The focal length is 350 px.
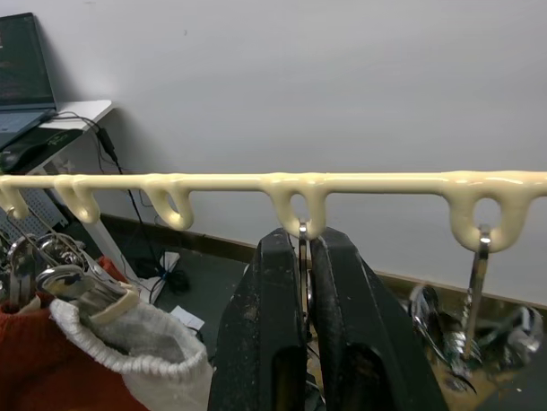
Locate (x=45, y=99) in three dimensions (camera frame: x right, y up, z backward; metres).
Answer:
(-0.622, 0.290, -0.936)

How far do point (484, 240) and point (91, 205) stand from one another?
0.122m

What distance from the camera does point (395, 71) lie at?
0.652 m

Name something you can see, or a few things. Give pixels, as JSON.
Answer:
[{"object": "hanger bar", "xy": [206, 181]}]

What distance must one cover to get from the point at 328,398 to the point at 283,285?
23 mm

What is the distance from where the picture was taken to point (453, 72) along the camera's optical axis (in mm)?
616

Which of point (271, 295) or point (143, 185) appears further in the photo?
point (143, 185)

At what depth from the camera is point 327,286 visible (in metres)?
0.073

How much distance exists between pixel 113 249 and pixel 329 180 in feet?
3.534

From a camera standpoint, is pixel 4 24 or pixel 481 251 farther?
pixel 4 24

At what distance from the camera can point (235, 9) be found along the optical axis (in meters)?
0.695

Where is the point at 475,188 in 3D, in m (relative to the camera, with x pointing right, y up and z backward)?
(0.046, 0.004, -0.080)

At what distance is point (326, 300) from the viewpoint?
71 millimetres

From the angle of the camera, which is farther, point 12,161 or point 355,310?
point 12,161

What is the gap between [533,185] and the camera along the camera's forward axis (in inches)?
3.01

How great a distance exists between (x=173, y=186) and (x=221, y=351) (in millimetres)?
55

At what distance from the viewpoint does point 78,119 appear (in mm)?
890

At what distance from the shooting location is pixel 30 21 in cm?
88.4
